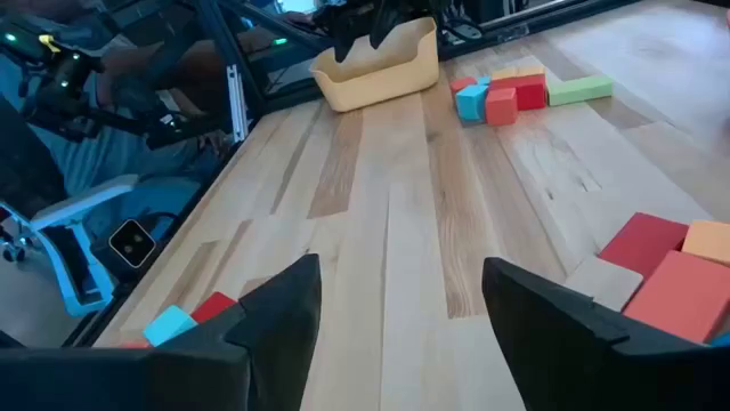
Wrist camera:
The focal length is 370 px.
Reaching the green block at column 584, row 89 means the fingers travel 22 cm right, 4 cm up and 32 cm forward.
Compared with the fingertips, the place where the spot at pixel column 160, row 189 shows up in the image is higher.
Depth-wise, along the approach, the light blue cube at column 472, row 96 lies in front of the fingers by 36 cm.
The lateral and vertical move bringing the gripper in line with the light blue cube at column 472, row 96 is 11 cm right and 3 cm up.
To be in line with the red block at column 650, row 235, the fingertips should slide 16 cm right.
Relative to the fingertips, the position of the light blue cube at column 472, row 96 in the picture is higher.
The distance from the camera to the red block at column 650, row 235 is 22 cm.
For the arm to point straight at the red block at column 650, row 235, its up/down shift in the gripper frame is 4 cm down.
